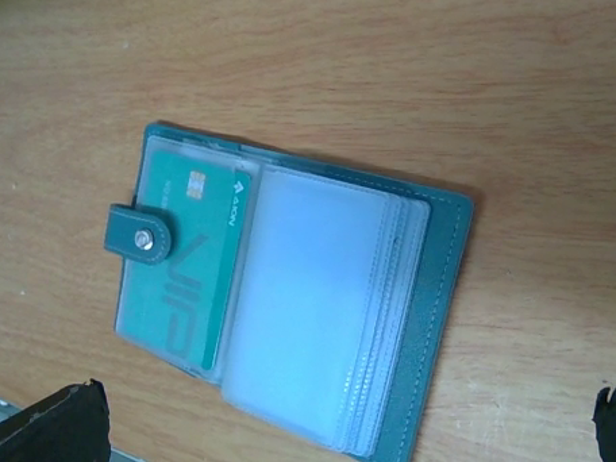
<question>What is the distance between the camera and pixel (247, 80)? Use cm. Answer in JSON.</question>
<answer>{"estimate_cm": 23}</answer>
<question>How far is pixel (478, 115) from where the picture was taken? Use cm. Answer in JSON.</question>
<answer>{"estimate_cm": 17}</answer>
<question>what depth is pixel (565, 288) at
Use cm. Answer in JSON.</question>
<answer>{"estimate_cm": 16}</answer>
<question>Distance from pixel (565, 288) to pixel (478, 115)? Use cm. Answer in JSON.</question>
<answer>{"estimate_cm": 6}</answer>
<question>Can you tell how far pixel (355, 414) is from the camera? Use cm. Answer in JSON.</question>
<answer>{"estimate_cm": 19}</answer>
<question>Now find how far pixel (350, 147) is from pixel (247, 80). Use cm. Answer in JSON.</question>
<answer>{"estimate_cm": 6}</answer>
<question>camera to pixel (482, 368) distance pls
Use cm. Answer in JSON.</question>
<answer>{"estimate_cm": 17}</answer>
